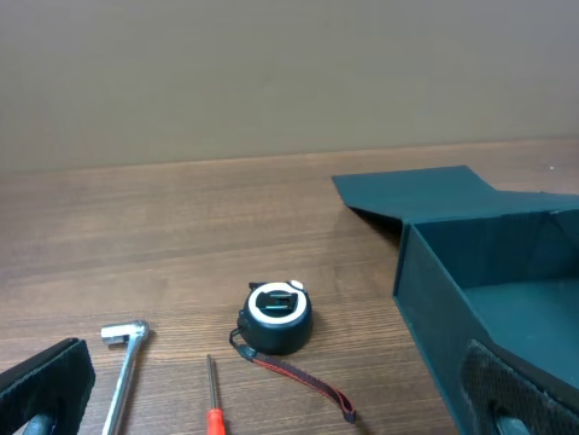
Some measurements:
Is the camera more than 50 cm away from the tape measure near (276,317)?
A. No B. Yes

A

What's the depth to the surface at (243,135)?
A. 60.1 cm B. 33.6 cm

A

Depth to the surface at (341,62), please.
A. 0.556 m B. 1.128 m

A

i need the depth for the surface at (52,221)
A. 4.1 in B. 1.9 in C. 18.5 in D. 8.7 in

C

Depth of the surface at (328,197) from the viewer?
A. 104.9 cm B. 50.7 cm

B

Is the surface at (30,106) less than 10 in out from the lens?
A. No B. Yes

A

